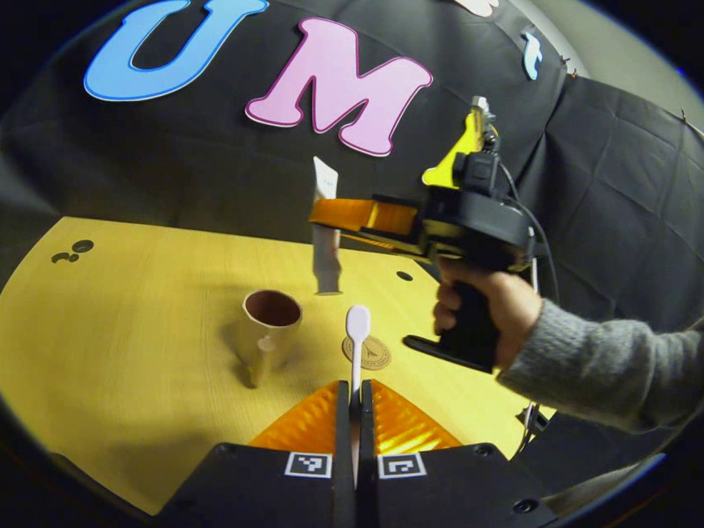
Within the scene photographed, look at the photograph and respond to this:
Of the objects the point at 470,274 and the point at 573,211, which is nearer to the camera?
the point at 470,274

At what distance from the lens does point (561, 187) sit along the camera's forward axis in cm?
73.9

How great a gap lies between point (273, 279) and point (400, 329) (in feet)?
0.924

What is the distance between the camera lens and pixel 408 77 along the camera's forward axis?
44.8 centimetres

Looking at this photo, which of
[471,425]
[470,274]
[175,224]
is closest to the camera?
[470,274]

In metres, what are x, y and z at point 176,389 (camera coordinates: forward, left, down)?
(0.235, 0.211, 0.167)

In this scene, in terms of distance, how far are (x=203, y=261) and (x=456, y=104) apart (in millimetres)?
731

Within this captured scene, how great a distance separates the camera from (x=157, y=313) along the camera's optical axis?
321 mm

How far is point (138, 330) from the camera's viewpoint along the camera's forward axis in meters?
0.277

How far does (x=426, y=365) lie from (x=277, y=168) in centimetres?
52.0

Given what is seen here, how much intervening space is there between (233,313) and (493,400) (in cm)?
49.7

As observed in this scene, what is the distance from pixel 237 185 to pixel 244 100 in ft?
0.656

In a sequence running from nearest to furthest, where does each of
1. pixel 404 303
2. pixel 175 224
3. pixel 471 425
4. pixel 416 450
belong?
1. pixel 416 450
2. pixel 471 425
3. pixel 175 224
4. pixel 404 303

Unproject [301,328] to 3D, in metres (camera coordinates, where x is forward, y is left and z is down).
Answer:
(0.429, 0.085, 0.121)

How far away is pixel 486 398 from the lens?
0.390m

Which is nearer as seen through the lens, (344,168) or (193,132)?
(193,132)

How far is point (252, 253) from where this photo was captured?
0.571 metres

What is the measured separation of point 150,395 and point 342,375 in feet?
0.891

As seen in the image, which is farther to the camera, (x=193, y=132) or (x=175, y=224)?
(x=175, y=224)

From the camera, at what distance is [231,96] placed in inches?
13.86

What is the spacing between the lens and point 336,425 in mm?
90

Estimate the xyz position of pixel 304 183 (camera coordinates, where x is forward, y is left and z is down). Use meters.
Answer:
(0.551, 0.103, -0.197)

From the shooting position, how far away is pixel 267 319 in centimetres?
35.5
